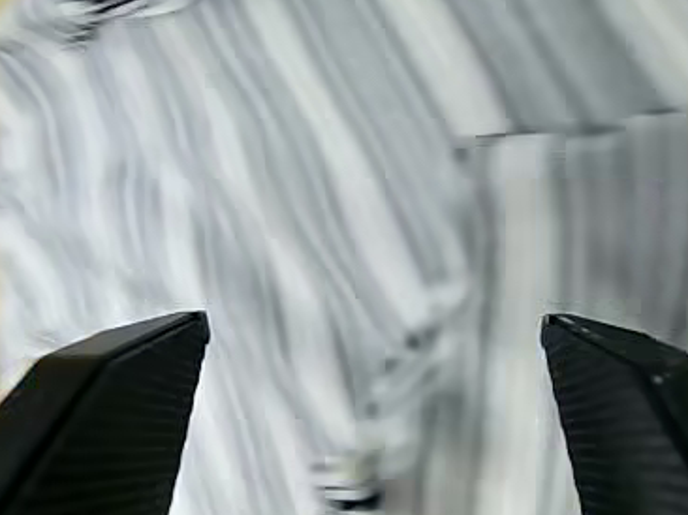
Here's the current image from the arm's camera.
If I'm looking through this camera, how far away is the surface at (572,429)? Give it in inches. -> 3.4
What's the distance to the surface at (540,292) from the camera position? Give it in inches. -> 4.8
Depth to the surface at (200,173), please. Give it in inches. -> 8.8
